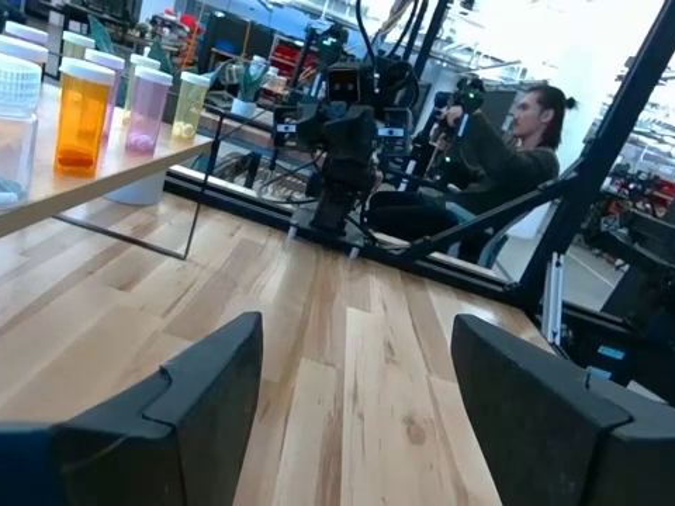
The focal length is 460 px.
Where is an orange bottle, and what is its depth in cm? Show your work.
Pixel: (86, 85)
Opposite edges: (67, 174), (89, 62)
Apparent size = sqrt((89 - 67)^2 + (174 - 62)^2) = 114 px
Physical size: about 6.4 cm
Depth = focal length * physical size / apparent size = 460 * 6.4 / 114 = 25.8 cm
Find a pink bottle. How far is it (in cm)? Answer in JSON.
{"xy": [151, 79], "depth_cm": 35.9}
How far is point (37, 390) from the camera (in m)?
0.30
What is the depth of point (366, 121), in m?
0.63
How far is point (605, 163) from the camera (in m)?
0.69
